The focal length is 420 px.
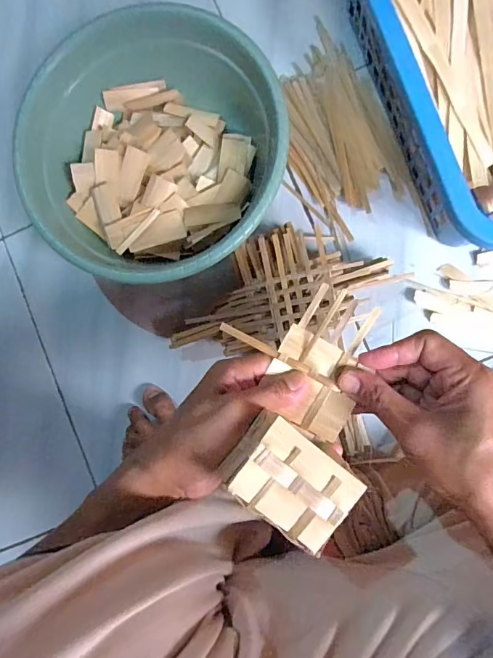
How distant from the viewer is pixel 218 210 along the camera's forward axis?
1.625 ft

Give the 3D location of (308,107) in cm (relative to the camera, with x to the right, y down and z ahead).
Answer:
(7.6, -27.3, 52.1)

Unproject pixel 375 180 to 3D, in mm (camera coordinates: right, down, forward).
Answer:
(157, -181, 516)

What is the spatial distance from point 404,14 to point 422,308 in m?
0.30

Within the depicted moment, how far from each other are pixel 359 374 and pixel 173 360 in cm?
29.5

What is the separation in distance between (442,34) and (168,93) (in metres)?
0.31

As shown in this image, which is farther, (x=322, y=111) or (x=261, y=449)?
(x=322, y=111)

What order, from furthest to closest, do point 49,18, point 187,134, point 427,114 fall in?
point 49,18, point 187,134, point 427,114

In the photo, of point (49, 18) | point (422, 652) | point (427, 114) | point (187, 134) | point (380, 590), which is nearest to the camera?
point (422, 652)

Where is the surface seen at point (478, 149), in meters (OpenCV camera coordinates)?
(0.243, -0.189, 0.447)

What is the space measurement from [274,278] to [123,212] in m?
0.20

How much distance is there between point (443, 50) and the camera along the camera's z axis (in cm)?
43.0

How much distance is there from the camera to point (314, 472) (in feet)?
0.84

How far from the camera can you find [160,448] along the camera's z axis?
285mm

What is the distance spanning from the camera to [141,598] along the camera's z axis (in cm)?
19.4

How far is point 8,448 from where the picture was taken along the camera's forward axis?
0.56 metres

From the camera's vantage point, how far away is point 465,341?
0.51m

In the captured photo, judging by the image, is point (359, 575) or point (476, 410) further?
point (359, 575)

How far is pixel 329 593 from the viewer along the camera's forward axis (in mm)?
330

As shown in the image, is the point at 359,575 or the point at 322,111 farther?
the point at 322,111

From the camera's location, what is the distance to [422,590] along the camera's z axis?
0.35 m

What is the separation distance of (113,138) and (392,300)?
0.39 metres

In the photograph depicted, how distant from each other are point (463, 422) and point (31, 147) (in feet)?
1.64
